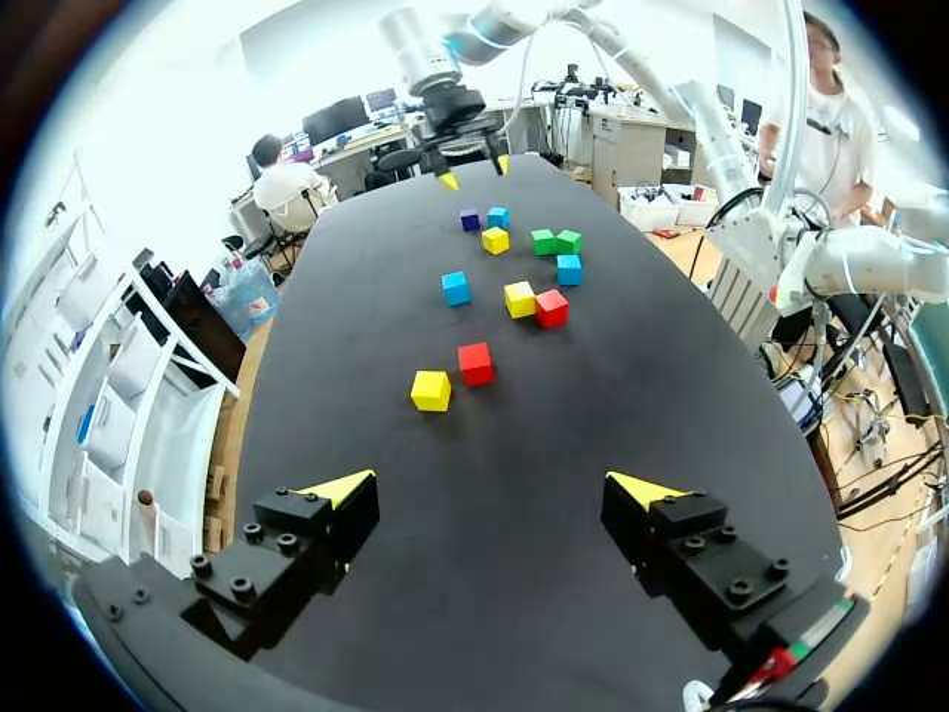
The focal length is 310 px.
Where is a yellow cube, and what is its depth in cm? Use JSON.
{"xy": [433, 386], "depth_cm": 30.2}
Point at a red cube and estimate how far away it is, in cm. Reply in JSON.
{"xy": [476, 364], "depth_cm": 31.2}
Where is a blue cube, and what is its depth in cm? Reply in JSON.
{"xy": [455, 288], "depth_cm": 39.3}
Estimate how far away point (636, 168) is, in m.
1.669
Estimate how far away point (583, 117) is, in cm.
177.8
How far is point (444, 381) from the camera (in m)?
0.307
